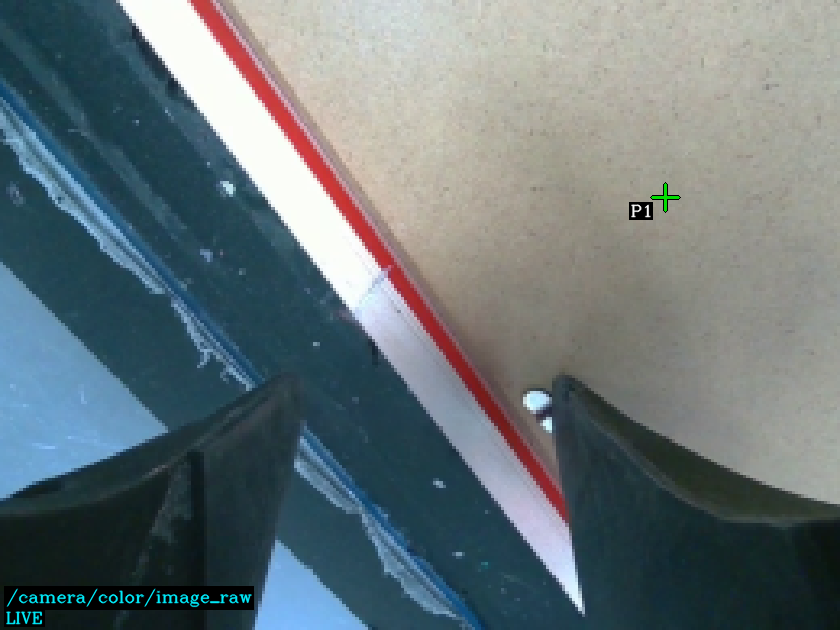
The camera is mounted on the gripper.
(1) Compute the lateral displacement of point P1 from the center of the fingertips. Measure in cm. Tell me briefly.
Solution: It comes to 5.3 centimetres to the right.
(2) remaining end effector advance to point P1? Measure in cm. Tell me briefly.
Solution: 1.6 centimetres from the fingertips.
